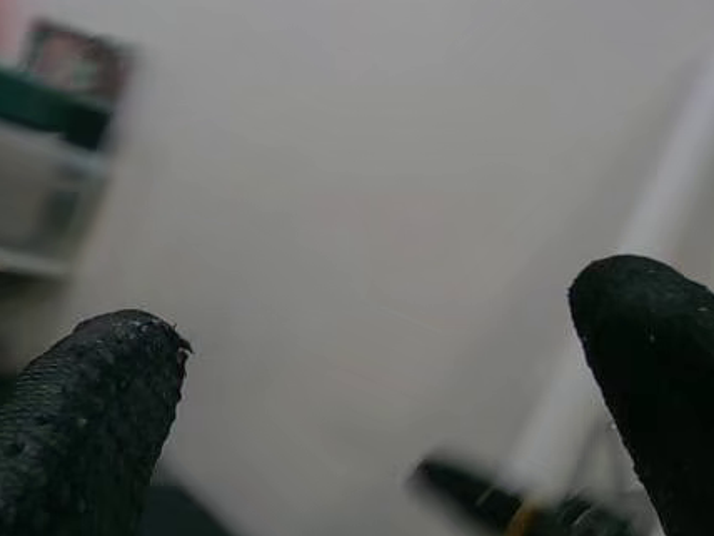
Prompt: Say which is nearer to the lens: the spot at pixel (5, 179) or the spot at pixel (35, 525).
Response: The spot at pixel (35, 525) is in front.

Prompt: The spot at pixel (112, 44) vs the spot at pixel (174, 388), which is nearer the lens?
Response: The spot at pixel (174, 388).

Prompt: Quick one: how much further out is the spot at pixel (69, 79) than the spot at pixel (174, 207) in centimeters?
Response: Approximately 13.7 centimeters.

